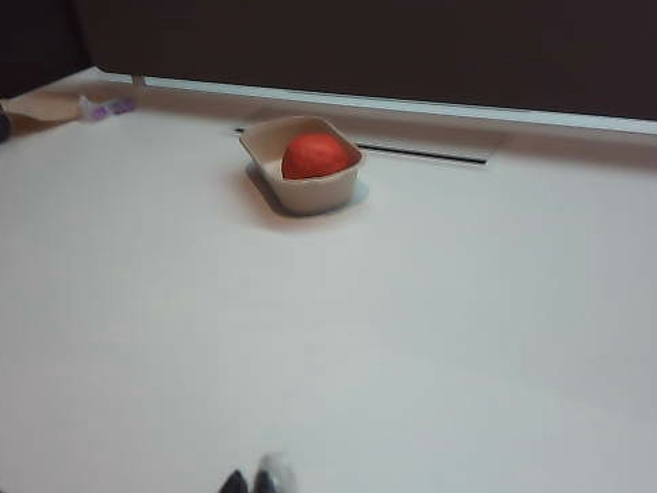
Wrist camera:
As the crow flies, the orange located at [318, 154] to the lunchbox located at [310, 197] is 2 in.
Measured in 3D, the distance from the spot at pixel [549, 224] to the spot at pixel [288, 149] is 11 in.
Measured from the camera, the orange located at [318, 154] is 25 in away.
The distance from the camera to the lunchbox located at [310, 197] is 25 in.
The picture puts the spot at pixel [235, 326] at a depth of 20 in.
